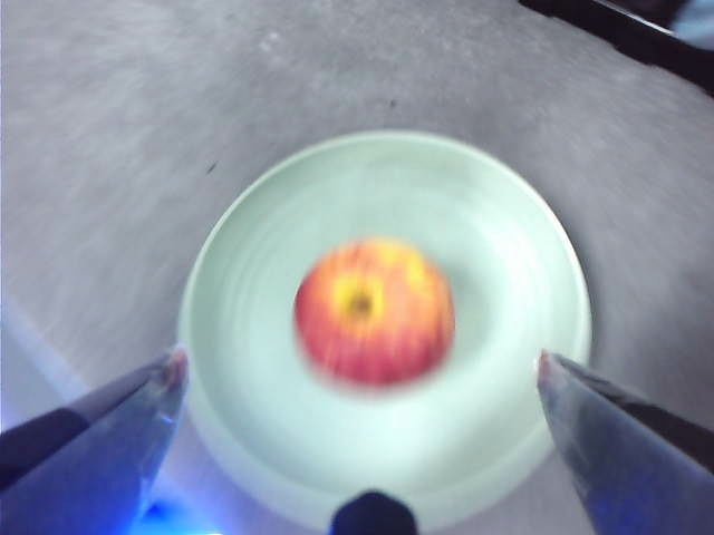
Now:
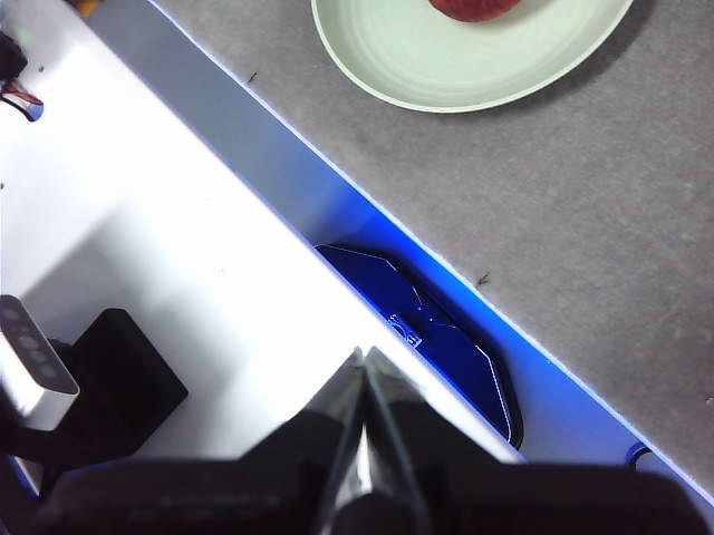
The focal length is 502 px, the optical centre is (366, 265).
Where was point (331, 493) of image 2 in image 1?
on the gripper
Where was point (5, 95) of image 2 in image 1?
out of view
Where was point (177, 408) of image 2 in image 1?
out of view
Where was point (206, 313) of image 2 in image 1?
out of view
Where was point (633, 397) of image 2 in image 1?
out of view
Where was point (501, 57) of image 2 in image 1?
[418, 425]
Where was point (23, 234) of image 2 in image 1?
out of view
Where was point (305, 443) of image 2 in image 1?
on the gripper
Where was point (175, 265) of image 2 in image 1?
out of view
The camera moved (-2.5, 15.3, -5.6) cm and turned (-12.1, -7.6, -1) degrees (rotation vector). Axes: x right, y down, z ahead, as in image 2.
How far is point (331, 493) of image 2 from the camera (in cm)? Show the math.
In image 1: it moves with the camera, so can't triangulate
Depth ≈ 7.9 cm
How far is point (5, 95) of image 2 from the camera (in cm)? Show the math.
In image 1: out of view, so can't triangulate
Depth ≈ 44.6 cm
